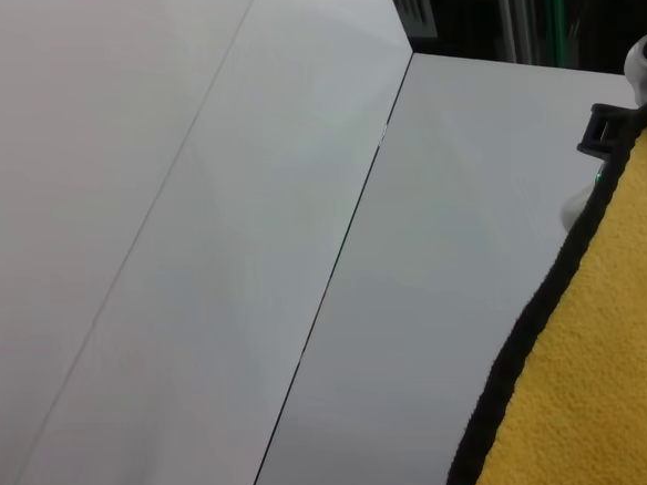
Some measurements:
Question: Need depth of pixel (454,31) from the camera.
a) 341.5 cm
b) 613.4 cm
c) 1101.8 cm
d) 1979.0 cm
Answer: a)

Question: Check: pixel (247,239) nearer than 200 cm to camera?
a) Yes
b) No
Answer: a)

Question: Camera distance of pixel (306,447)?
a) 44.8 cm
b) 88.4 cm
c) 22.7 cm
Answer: b)

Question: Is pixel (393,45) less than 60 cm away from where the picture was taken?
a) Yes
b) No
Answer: b)

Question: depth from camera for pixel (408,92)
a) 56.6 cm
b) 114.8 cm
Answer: b)

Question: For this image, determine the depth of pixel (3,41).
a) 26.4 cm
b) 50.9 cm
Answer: b)

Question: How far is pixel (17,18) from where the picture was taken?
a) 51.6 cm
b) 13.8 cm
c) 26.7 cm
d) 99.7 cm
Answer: a)

